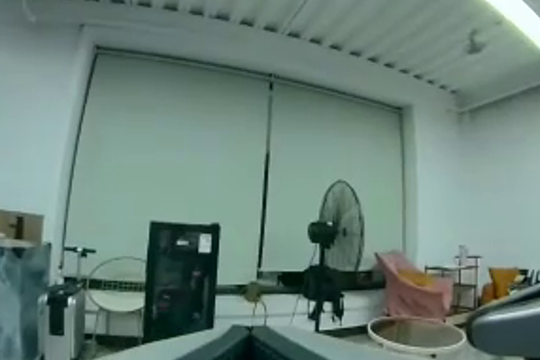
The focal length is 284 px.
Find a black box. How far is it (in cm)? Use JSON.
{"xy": [184, 275], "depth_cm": 150.3}
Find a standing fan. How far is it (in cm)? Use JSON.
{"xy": [338, 223], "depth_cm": 214.5}
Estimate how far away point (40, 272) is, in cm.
170.0
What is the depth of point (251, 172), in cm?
275.5
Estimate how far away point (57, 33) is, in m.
2.116
